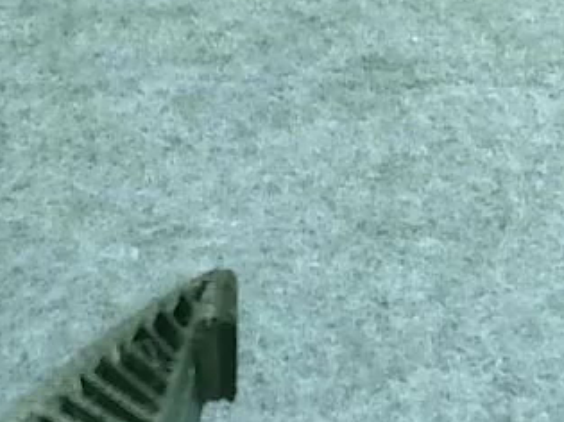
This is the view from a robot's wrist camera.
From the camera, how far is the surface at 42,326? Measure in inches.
Approximately 7 in.
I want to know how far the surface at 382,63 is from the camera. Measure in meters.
Approximately 0.22 m.
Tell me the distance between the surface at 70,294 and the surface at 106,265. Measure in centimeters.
Approximately 1 cm.
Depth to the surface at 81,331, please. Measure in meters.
Approximately 0.18 m.
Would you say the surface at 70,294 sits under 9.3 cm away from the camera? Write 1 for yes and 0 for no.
0
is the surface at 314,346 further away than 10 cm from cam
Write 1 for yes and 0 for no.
1
